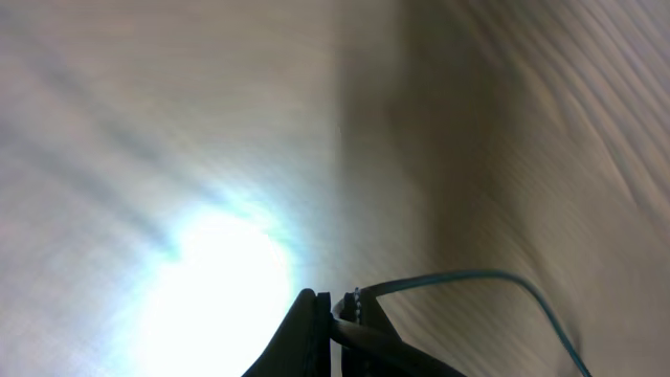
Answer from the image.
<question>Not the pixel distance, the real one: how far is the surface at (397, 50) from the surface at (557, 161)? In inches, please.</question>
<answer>5.4 in.</answer>
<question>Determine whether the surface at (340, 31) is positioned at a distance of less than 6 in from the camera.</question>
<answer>No.</answer>
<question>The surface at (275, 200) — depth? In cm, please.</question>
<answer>22.5 cm.</answer>
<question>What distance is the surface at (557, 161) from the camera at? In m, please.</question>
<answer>0.236 m.</answer>
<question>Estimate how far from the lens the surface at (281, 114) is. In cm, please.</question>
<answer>21.9 cm.</answer>
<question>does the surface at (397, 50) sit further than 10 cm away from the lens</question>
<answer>Yes.</answer>
